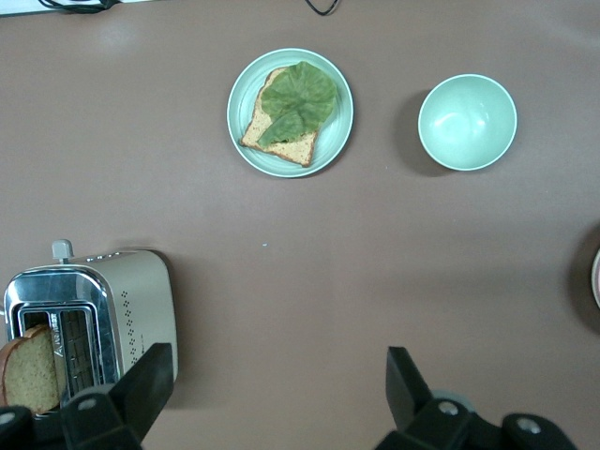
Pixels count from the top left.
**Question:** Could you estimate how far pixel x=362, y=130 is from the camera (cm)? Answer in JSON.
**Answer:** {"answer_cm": 58}

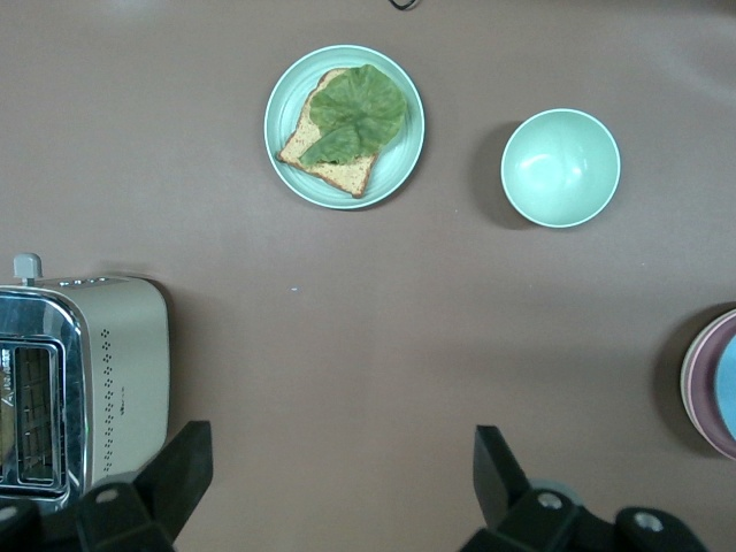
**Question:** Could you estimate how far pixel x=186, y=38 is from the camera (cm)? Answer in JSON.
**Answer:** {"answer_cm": 57}

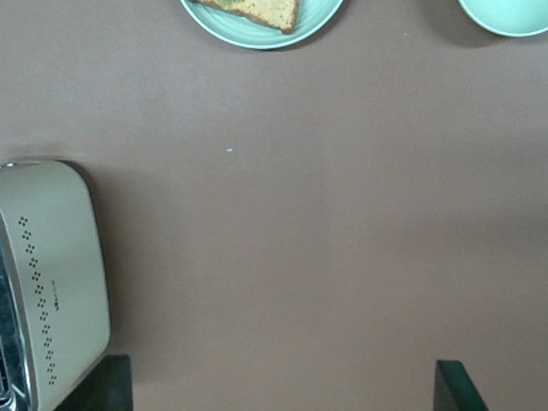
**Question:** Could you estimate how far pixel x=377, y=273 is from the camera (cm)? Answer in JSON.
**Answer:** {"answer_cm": 60}

